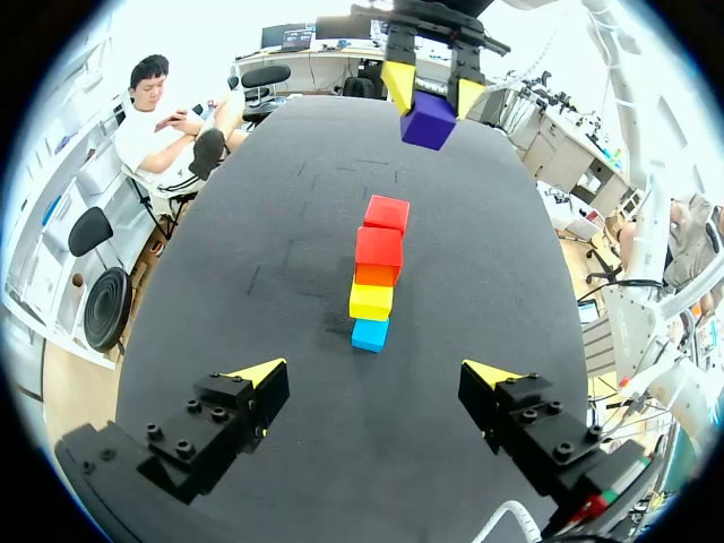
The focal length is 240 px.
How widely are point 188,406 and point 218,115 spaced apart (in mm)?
1243

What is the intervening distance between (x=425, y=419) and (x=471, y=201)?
0.34m

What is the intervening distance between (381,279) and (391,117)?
1.778 feet

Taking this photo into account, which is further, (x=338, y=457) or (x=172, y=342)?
(x=172, y=342)

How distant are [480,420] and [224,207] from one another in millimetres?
405

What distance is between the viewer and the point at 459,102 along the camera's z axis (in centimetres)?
12.9

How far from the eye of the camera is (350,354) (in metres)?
0.24

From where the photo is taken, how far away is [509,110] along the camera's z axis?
1782 mm

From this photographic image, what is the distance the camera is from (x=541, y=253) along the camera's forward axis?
34.1cm

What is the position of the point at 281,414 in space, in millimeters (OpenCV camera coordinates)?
(-92, 138, 198)

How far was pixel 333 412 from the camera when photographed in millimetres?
206

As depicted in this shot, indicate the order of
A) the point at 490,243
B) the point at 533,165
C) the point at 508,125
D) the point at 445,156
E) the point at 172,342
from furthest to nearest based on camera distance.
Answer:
the point at 508,125 > the point at 533,165 > the point at 445,156 > the point at 490,243 > the point at 172,342

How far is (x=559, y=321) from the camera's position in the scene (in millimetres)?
280

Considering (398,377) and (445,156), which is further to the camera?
(445,156)

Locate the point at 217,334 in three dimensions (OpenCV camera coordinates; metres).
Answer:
(-0.178, 0.066, 0.227)

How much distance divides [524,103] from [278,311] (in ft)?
8.91

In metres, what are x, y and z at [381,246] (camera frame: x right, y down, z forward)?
(0.006, -0.021, 0.163)

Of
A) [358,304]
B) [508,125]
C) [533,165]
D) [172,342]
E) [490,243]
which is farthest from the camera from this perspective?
[508,125]

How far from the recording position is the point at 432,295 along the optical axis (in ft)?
0.92

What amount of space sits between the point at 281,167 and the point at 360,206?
0.17 meters

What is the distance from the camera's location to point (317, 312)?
0.26 metres

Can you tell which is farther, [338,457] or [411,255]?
[411,255]

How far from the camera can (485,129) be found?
1.872ft
